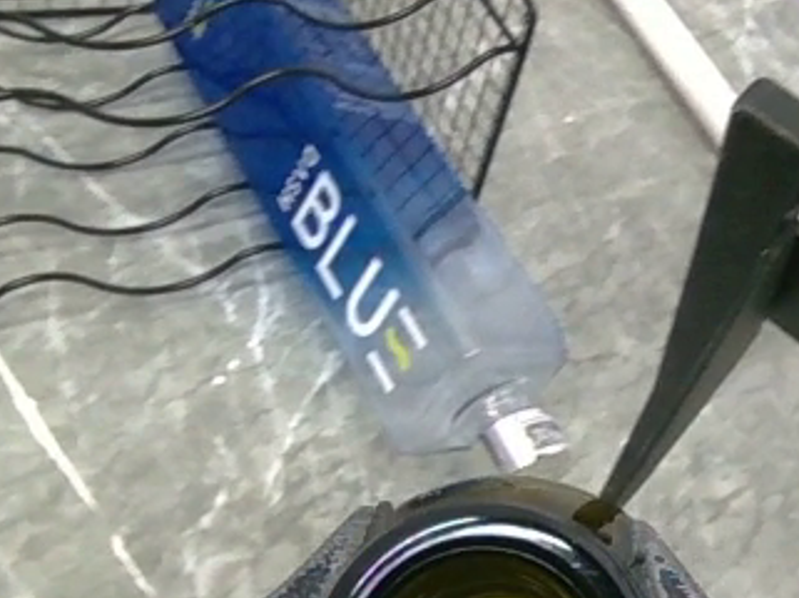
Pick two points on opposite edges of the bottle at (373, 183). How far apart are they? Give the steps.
Actual span ~ 7.5 cm
Edges: (280, 235), (439, 148)
Apparent span = sqrt((439 - 280)**2 + (235 - 148)**2) = 181 px
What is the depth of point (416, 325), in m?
0.396
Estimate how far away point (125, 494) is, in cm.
40.2
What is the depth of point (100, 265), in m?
0.454
